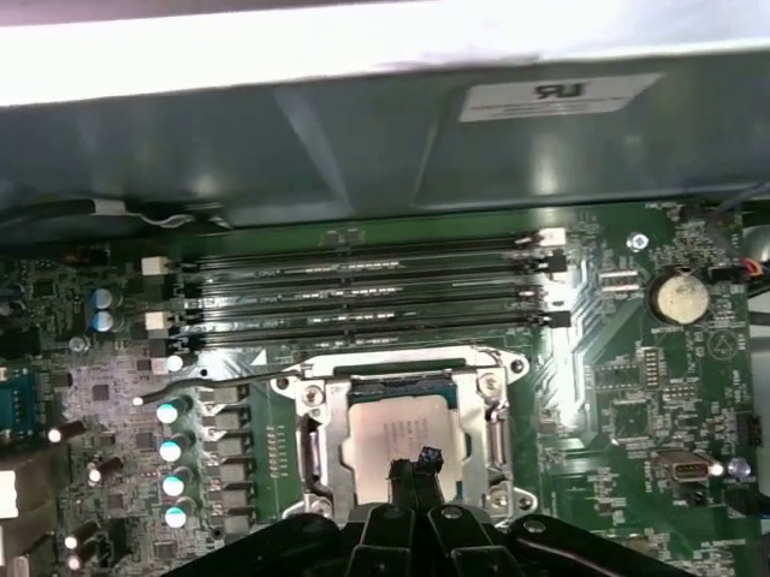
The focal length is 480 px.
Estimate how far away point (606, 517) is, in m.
0.195
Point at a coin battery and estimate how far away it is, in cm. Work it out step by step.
Pixel: (676, 293)
Opposite edges: (656, 277), (699, 319)
Apparent span = √((699 − 656)² + (319 − 277)²) = 60 px
True span ≈ 2.3 cm
Distance = focal length × true span ÷ apparent span = 480 × 2.3 ÷ 60 = 18.4 cm
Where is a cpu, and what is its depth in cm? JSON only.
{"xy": [384, 435], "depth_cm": 18.6}
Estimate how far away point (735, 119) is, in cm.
10.2
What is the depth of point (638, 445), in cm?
19.5
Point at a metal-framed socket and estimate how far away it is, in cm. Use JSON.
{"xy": [314, 447], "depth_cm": 19.0}
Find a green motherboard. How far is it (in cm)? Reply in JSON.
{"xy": [626, 385], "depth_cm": 19.5}
